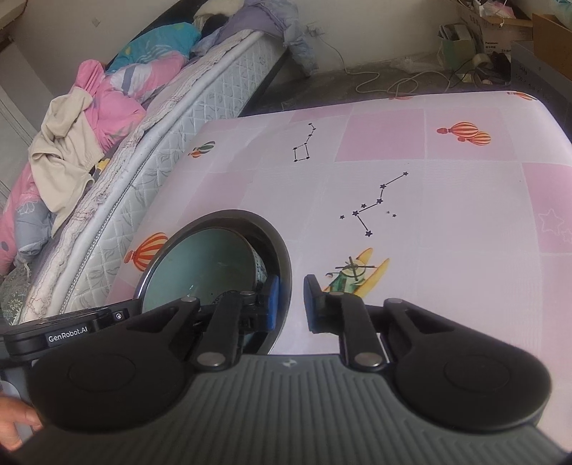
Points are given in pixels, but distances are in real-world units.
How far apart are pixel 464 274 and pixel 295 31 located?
1.357 metres

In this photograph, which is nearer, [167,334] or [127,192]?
[167,334]

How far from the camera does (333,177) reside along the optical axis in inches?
10.99

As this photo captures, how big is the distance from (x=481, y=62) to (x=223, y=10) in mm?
1369

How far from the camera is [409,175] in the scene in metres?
0.237

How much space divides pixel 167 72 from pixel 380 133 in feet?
3.627

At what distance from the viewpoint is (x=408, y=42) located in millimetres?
1193

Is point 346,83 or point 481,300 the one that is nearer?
point 481,300

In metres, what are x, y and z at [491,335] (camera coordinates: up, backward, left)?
(-0.078, -0.127, -0.135)

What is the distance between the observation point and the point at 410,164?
244 mm

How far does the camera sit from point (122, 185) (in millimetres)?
587

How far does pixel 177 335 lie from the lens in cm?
6.4

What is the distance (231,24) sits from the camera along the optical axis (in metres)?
1.073

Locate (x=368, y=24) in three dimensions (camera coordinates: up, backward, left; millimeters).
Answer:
(1109, -1195, -453)

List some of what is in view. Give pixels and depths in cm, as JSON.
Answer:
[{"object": "steel bowl", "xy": [282, 258], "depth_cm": 16.7}, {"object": "teal bowl", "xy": [204, 265], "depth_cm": 19.6}]

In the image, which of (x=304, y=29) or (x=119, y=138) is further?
(x=304, y=29)

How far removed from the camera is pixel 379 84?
1235 mm

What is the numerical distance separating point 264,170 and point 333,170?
0.097 meters
